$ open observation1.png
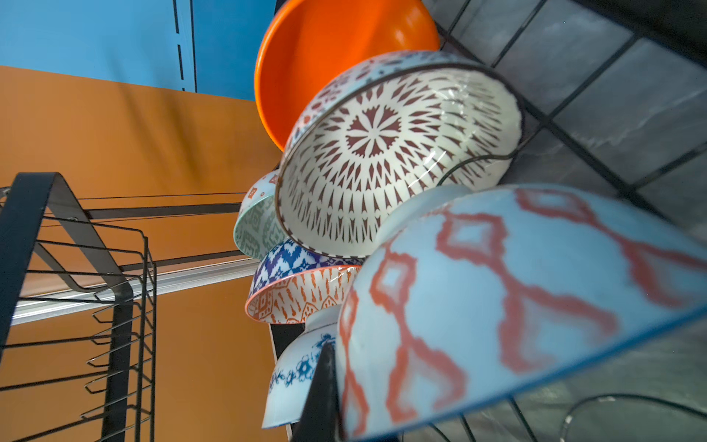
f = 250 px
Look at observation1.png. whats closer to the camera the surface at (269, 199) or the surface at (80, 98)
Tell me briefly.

That's the surface at (269, 199).

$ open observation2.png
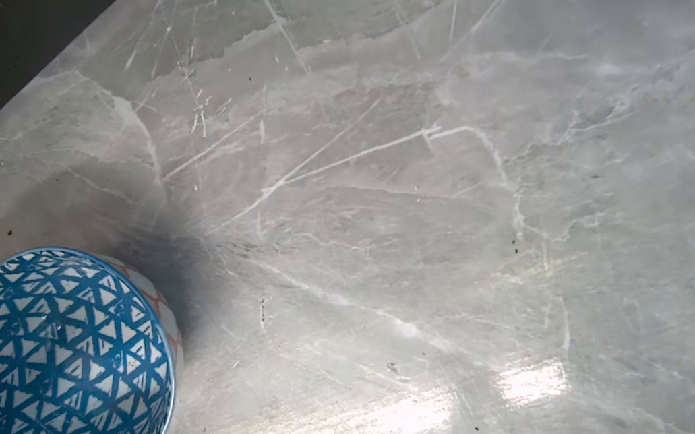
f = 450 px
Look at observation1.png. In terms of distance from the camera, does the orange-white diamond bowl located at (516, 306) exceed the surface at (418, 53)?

No.

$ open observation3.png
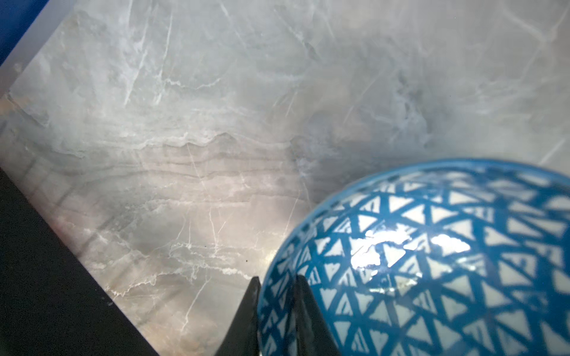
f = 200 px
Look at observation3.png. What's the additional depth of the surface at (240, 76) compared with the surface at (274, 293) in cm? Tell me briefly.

Estimated 3.3 cm.

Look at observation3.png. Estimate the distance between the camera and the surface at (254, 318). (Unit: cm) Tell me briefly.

Approximately 6.7 cm.

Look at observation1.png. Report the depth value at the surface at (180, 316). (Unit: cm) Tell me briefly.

Roughly 68.6 cm from the viewpoint.

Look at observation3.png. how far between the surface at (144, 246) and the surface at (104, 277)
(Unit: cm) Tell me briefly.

It's about 5.0 cm.

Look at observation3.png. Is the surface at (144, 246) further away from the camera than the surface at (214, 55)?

Yes.

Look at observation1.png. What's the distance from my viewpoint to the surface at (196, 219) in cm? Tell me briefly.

Roughly 48.5 cm from the viewpoint.

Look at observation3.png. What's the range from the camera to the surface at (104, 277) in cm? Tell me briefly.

I'd say 16.2 cm.

